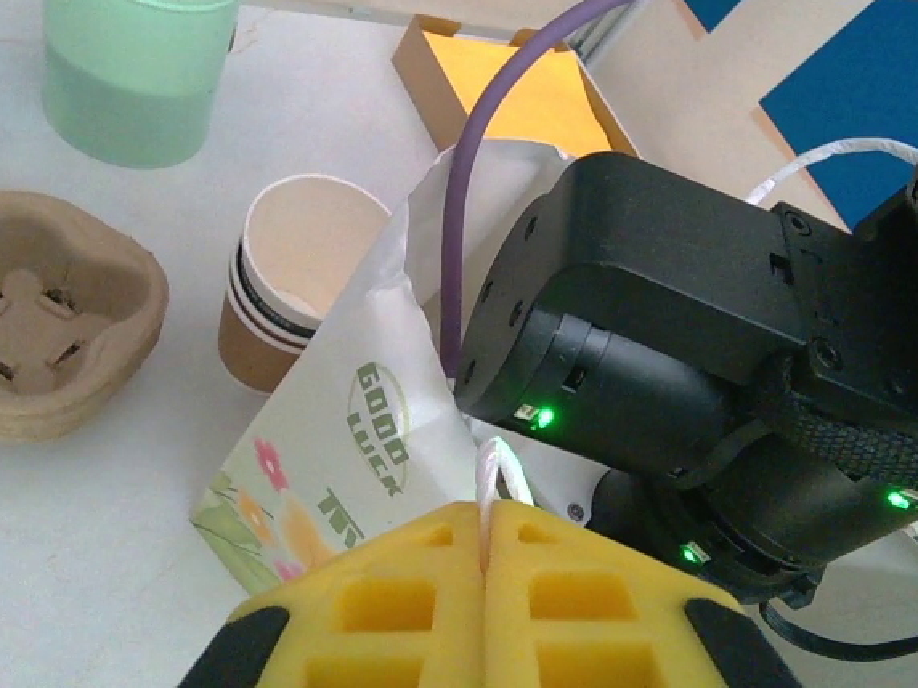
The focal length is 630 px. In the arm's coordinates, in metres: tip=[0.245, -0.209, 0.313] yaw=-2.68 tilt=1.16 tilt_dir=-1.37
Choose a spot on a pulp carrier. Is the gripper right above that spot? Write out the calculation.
Pulp carrier: pixel (44, 311)
Spot straight below the gripper: below the image
Gap right in the image ~ -0.113 m
Gap up in the image ~ 0.163 m
Image right, in the arm's axes = (cos(yaw), sin(yaw)) = (cos(-2.68), sin(-2.68)) = (-0.895, -0.445)
Image up, in the arm's axes = (-sin(yaw), cos(yaw)) = (0.445, -0.895)
Move = gap right * image right + gap up * image up = -0.113 * (-0.895, -0.445) + 0.163 * (0.445, -0.895) = (0.174, -0.096) m
Target = tip + move = (0.245, -0.209) + (0.174, -0.096) = (0.419, -0.305) m
Distance to move = sqrt(0.174**2 + (-0.096)**2) = 0.199 m
Lined up (within 0.02 m)? 0.199 >= 0.02, so no
